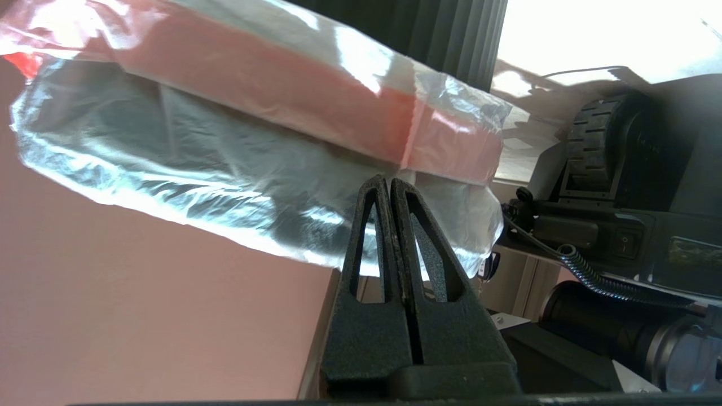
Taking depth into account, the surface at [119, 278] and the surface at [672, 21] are 90.9 cm apart.
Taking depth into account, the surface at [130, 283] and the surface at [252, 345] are 28.4 cm apart.
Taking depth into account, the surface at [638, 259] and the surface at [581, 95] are 26.9 cm apart.
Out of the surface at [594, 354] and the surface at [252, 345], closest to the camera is the surface at [594, 354].
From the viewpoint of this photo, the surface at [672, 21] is 34.6 cm away.
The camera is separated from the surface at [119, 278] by 70.5 cm.
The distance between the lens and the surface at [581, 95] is 53.9 cm.
